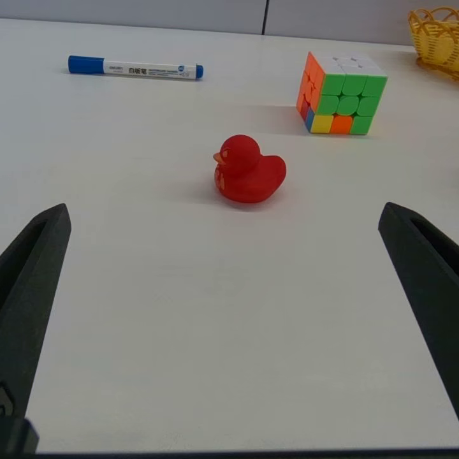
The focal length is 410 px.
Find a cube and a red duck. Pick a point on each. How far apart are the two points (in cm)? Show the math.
Cube: pixel (344, 80), depth ~ 34.0 cm
Red duck: pixel (251, 173), depth ~ 27.7 cm
Offset across the image ~ 12.2 cm
Depth offset = 34.0 - 27.7 = 6.3 cm
Total distance = sqrt(offset across the image**2 + depth offset**2) = sqrt(12.2**2 + 6.3**2) = 13.7 cm
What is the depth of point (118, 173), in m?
0.308
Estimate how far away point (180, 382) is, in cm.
18.7
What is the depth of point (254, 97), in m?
0.424
